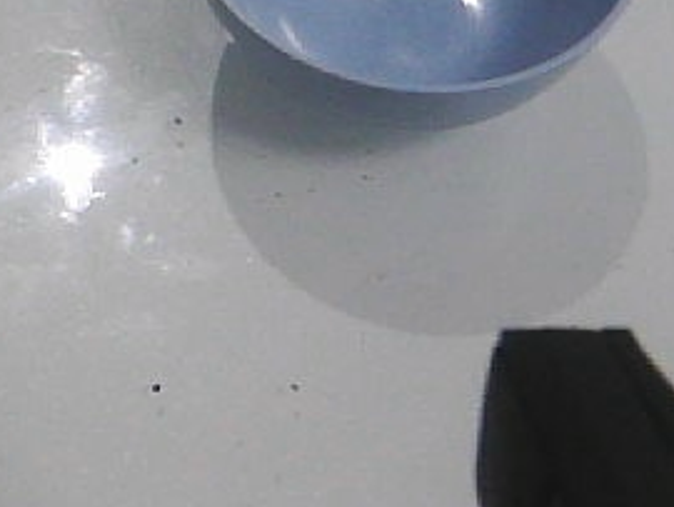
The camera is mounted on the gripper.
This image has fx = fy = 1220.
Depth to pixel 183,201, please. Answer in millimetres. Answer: around 371 millimetres
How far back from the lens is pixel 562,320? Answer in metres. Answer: around 0.366 metres
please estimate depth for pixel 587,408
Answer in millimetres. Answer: around 101 millimetres
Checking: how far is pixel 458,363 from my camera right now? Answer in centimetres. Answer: around 35.7 centimetres
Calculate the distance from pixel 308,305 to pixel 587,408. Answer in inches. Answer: around 10.3 inches
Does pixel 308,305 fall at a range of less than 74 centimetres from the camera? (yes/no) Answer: yes
